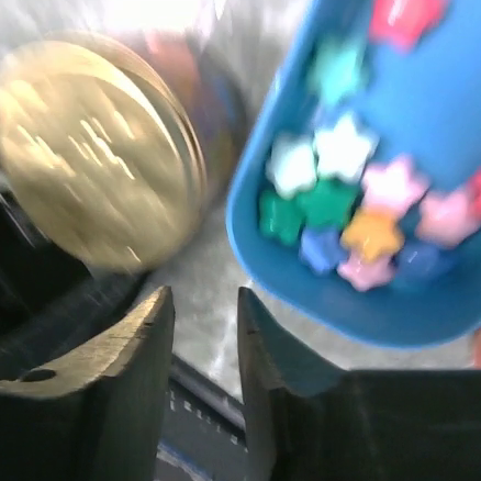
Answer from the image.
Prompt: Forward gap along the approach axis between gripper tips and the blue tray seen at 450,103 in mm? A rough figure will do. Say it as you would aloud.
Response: Fifty-seven millimetres

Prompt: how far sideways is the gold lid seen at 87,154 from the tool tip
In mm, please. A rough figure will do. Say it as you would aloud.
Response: Left: forty-one millimetres

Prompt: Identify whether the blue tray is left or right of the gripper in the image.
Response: Right

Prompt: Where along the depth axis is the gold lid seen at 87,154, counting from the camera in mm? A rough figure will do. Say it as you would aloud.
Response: One hundred fifty millimetres

